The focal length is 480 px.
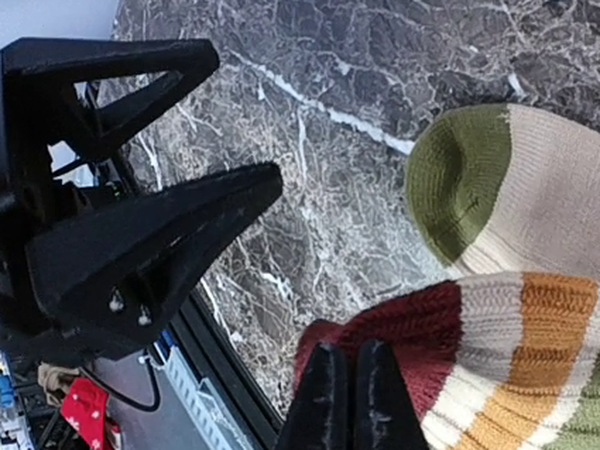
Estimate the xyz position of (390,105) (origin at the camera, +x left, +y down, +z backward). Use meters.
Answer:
(-0.041, -0.055, -0.216)

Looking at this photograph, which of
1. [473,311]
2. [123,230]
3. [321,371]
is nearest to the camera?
[321,371]

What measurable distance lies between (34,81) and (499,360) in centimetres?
16.4

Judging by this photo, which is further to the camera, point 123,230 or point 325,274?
point 325,274

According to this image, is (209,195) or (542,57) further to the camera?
(542,57)

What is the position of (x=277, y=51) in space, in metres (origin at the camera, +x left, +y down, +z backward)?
(0.014, -0.102, -0.274)

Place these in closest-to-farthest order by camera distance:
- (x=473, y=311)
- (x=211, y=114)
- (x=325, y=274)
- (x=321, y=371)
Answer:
(x=321, y=371) → (x=473, y=311) → (x=325, y=274) → (x=211, y=114)

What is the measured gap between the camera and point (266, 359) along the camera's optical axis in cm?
31.9

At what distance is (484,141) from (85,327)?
15.5 cm

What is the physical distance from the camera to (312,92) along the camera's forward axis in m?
0.255

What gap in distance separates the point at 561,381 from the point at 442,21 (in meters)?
0.154

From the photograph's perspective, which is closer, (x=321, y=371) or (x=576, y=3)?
(x=321, y=371)

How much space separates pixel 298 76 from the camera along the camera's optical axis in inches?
10.30

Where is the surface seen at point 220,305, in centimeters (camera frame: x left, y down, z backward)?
(6.0, 6.0, -35.7)

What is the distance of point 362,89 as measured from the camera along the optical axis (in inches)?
8.97

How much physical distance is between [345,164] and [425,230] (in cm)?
6.9

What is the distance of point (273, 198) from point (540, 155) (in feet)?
0.327

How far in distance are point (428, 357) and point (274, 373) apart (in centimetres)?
23.6

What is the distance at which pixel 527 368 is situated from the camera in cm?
9.5

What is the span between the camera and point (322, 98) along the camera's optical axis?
0.817 ft

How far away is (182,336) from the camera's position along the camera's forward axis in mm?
417

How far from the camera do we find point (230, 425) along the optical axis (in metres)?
0.363

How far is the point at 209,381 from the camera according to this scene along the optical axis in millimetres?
389
